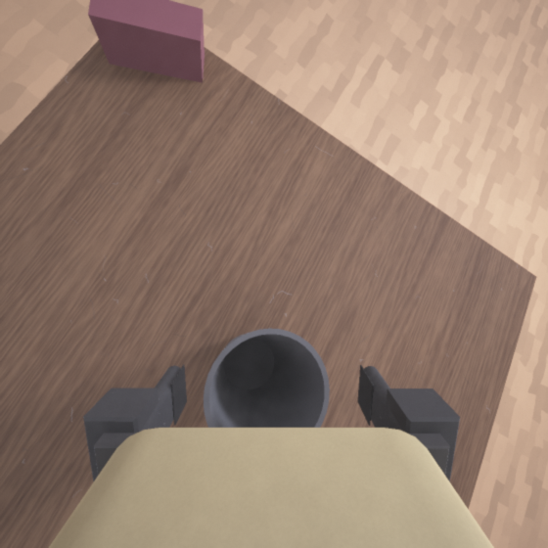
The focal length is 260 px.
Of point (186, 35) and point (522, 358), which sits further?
point (522, 358)

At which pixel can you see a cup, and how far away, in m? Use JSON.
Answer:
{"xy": [267, 383], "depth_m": 0.218}

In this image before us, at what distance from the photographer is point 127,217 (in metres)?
0.217

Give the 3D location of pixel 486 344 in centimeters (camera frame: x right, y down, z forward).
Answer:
(22.6, 7.5, 28.0)

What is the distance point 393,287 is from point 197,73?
27.2cm

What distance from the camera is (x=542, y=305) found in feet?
4.005

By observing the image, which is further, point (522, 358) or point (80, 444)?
point (522, 358)

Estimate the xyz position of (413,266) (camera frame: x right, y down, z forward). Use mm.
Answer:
(144, -8, 272)

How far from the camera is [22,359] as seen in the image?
0.621 feet

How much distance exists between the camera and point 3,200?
0.200 m

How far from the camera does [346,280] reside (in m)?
0.254

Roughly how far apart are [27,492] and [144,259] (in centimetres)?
17.7

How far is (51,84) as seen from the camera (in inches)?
34.39

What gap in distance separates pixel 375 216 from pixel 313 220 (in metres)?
0.068

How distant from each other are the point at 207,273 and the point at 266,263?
52mm

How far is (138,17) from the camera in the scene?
20.0 cm

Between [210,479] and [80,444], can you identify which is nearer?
[210,479]

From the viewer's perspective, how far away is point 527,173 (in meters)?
1.310

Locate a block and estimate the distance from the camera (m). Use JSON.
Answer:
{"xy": [151, 35], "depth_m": 0.205}
